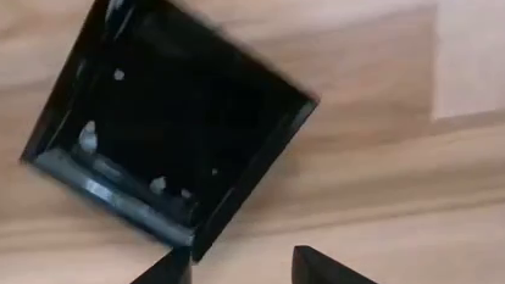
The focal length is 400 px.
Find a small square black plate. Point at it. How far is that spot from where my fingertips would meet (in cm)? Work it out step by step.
Where the fingertips would meet: pixel (246, 262), depth ≈ 10.9 cm
Small square black plate: pixel (171, 121), depth ≈ 12.3 cm
Ahead = object depth - fingertip depth = 12.3 - 10.9 = 1.4 cm
Right of the fingertips ≈ -2.2 cm
Down from the fingertips ≈ -4.1 cm
Total distance = sqrt(ahead^2 + right^2 + down^2) = sqrt(1.4^2 + (-2.2)^2 + (-4.1)^2) = 4.9 cm
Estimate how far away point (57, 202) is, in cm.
14.1
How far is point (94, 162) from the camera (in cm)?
12.9
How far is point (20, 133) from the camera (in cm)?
13.3
